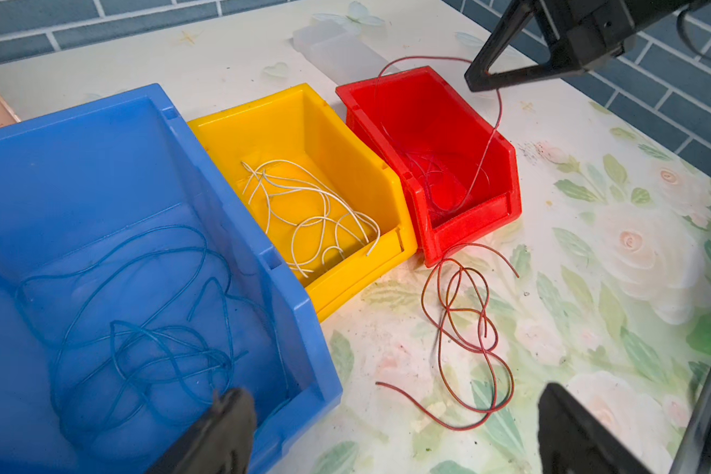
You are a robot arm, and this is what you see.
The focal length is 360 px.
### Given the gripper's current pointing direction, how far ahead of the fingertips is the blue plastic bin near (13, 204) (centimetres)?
14.7 cm

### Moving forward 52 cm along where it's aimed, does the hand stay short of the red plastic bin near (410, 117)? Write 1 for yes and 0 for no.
0

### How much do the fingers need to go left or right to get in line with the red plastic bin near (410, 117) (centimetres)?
right by 2.0 cm

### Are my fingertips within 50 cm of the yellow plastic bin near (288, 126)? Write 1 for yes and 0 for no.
1

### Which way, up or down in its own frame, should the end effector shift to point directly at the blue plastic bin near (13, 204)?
down

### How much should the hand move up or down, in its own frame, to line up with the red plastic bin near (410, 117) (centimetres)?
down by 3.6 cm

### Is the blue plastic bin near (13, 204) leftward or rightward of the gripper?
left

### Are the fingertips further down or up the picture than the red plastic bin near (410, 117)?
down

